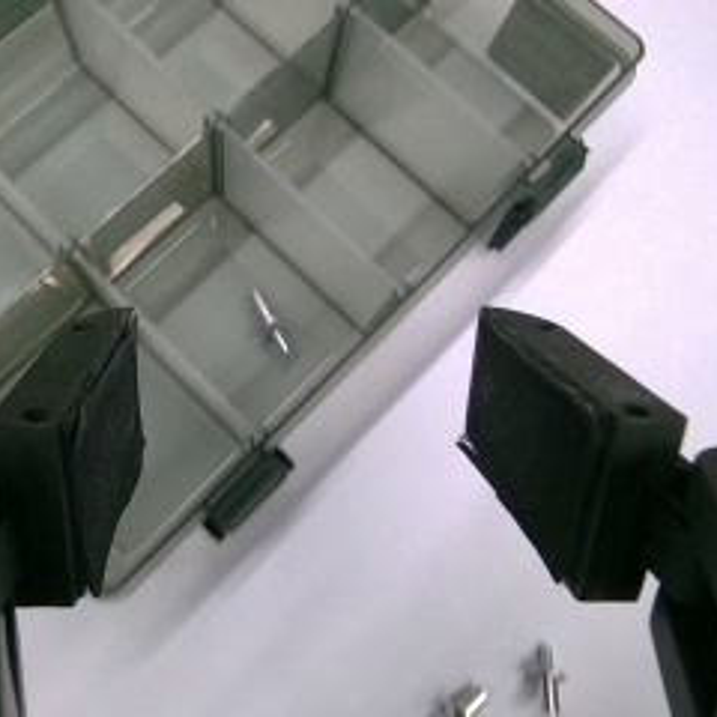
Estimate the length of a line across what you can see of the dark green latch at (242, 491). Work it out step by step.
Physical size ≈ 2.5 cm
Endpoints: (206, 528), (282, 452)
Size in the image = √((282 − 206)² + (528 − 452)²) = 107 px
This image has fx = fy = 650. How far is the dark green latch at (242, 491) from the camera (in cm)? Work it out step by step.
Depth = focal length × physical size / size in the image = 650 × 2.5 / 107 = 15.2 cm
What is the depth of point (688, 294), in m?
0.20
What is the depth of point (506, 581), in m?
0.18
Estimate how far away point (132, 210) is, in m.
0.16
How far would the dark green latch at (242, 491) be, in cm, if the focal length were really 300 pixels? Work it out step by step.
Depth = focal length × physical size / size in the image = 300 × 2.5 / 107 = 7.0 cm
